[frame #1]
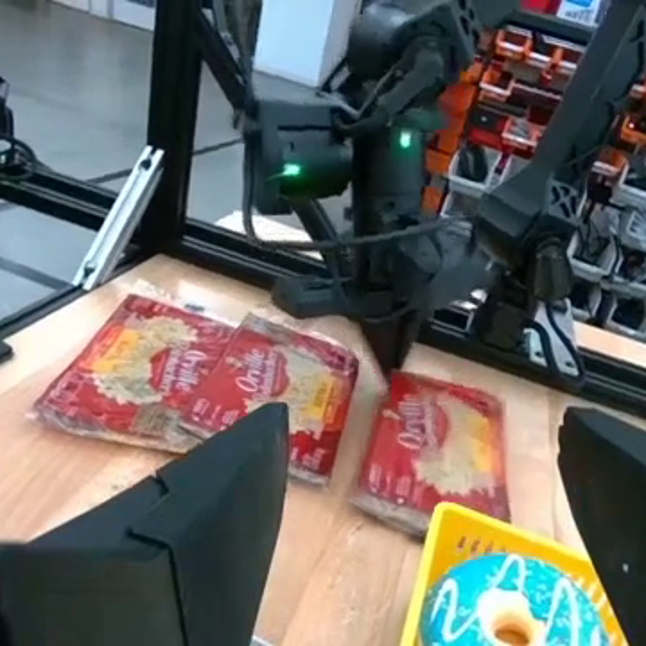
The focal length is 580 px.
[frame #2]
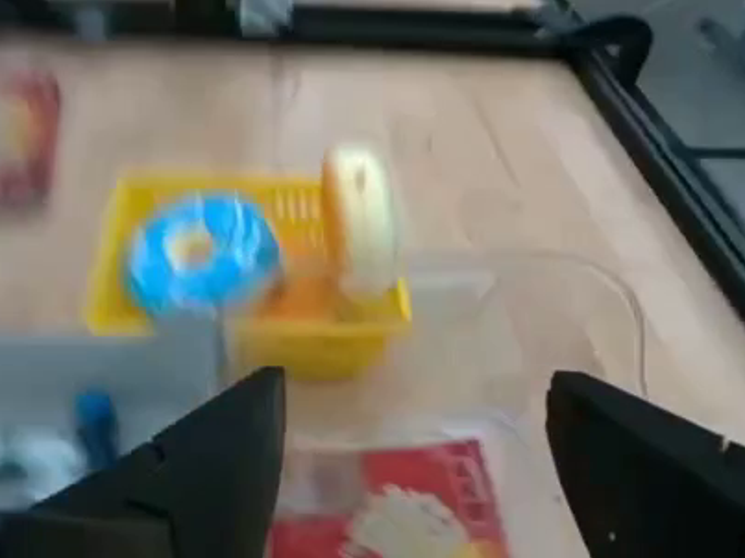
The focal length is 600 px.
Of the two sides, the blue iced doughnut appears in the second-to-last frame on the right.
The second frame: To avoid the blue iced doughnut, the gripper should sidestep right.
